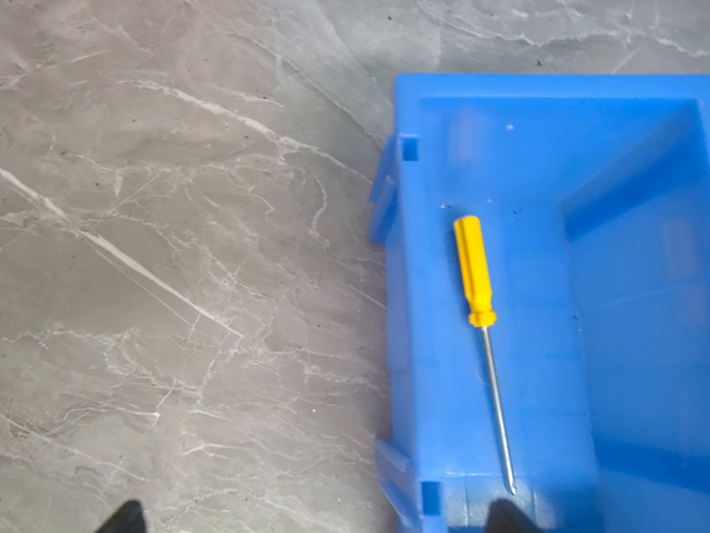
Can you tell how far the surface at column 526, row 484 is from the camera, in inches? Close to 11 in.
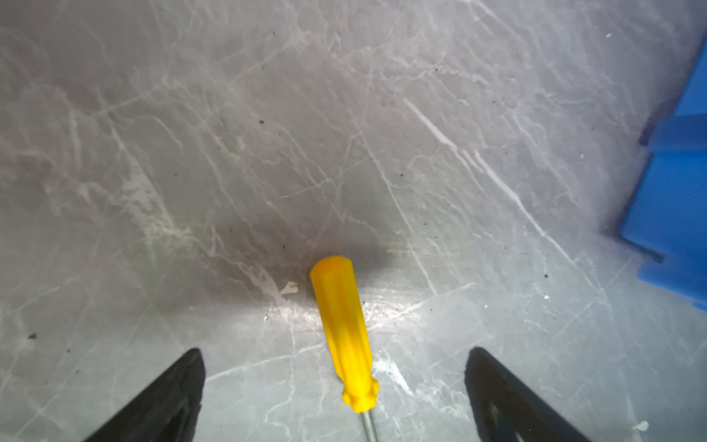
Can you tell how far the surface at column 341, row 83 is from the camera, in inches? Close to 4 in.
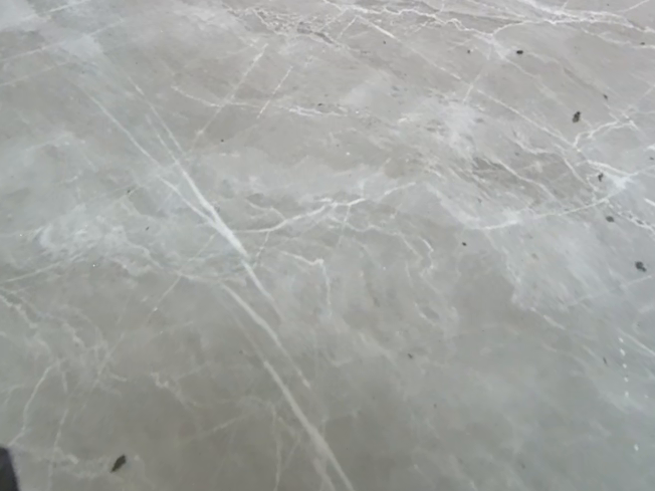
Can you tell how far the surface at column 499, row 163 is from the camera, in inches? Close to 8 in.
